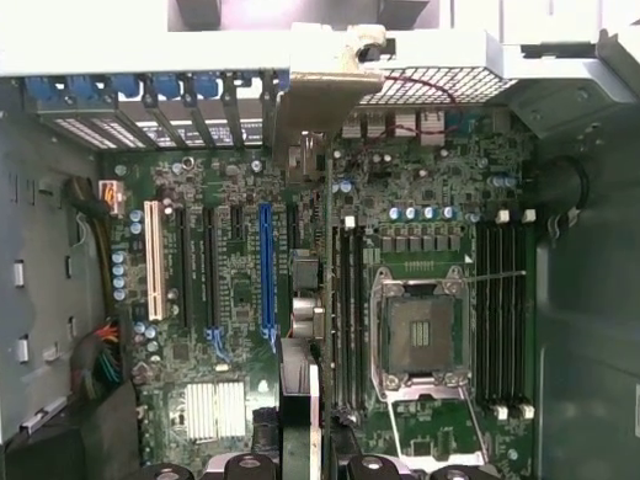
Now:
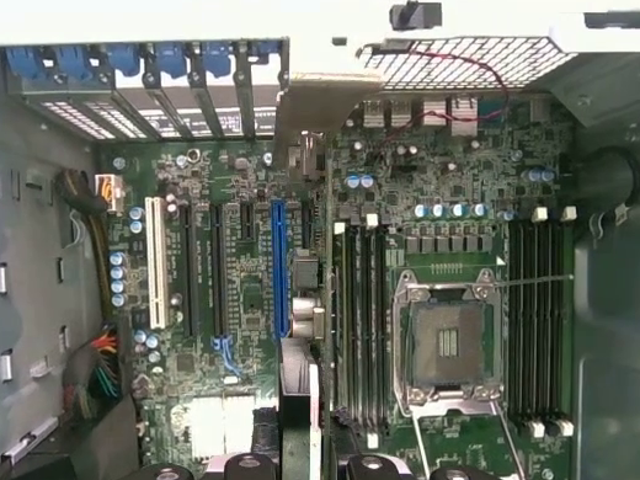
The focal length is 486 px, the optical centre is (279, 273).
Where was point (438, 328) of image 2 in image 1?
[412, 320]
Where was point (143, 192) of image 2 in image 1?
[142, 196]
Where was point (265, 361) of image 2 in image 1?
[253, 350]
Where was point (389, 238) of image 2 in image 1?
[366, 238]
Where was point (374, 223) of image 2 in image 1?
[352, 224]
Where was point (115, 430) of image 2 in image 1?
[117, 410]
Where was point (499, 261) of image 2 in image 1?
[467, 259]
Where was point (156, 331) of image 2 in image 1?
[154, 323]
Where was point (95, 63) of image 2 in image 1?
[100, 86]
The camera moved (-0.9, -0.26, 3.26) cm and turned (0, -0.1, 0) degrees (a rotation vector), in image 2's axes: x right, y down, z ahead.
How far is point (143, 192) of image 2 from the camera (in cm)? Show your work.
Match in image 1: (142, 196)
Lens distortion: small
Corrected for the turn = (142, 196) rotated by (0, 0.1, 0) degrees = (143, 196)
Disparity in y = 196 - 192 = 4 px, too small to triangulate
Estimated depth ≈ 32.7 cm
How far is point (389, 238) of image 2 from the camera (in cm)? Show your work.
Match in image 1: (366, 238)
Lens distortion: small
Corrected for the turn = (366, 238) rotated by (0, 0.1, 0) degrees = (367, 238)
Disparity in x = 367 - 389 = -22 px
Pixels from centre = 367 - 279 = 88 px
Depth = (focal length · move right - pixels from centre · move ahead) / disparity = (486 · (-0.9) - 88 · 3.26) / (-22) = (-437.4 - 286.88) / (-22) = -724.28 / (-22) = 32.9 cm
